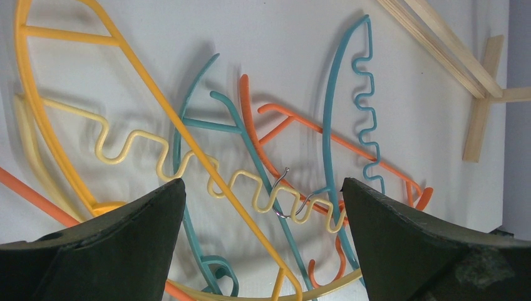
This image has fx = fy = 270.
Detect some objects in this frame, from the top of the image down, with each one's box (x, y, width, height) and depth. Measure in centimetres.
- wooden frame: [377, 0, 154, 162], 39.2 cm
- yellow plastic hanger: [14, 0, 288, 300], 18.2 cm
- orange plastic hanger: [239, 75, 194, 139], 45.4 cm
- yellow plastic hanger: [14, 95, 347, 206], 18.8 cm
- red-orange plastic hanger: [0, 167, 194, 134], 17.0 cm

